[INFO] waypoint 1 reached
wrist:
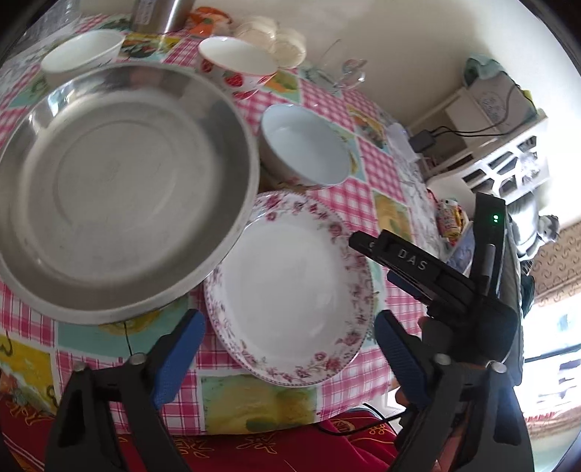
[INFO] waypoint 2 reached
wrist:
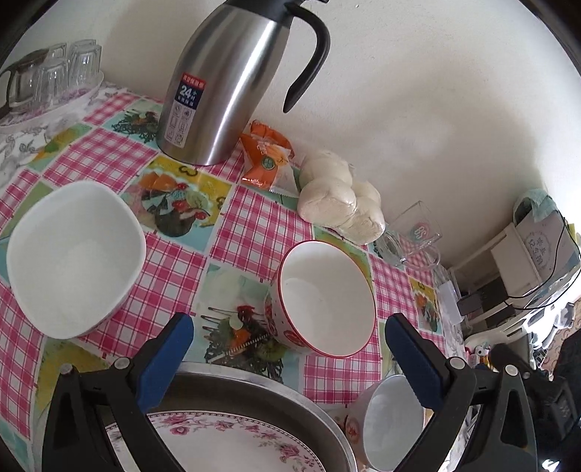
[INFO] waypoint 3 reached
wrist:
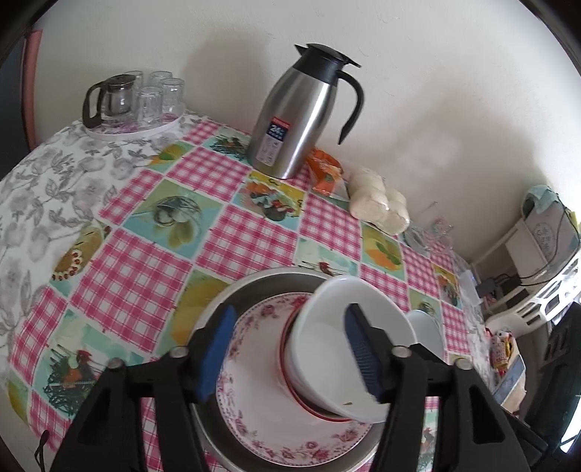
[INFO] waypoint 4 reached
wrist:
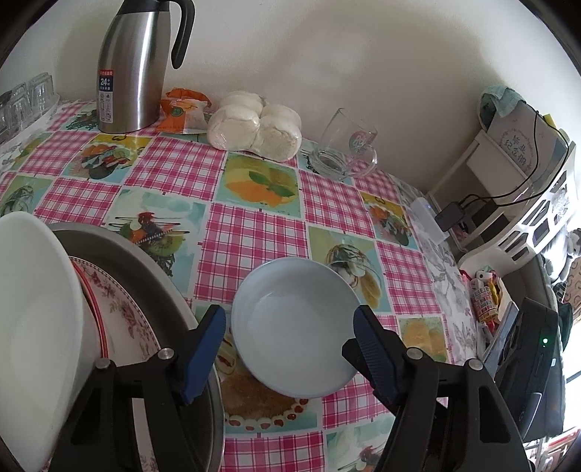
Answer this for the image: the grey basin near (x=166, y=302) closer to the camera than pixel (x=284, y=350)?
Yes
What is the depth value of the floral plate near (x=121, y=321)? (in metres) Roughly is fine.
0.12 m
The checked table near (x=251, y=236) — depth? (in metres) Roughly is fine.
0.26 m
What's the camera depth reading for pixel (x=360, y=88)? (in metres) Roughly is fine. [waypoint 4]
0.41 m
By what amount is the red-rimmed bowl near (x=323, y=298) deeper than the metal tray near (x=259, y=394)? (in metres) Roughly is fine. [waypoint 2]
0.14 m
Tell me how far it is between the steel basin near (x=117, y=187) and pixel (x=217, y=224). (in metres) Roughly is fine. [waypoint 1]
0.09 m
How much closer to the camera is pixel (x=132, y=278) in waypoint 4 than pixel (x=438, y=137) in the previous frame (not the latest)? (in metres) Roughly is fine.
0.34 m
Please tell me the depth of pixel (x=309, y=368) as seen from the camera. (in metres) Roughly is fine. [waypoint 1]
0.19 m
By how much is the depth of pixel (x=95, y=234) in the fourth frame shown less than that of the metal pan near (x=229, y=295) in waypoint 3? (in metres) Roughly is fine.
0.07 m
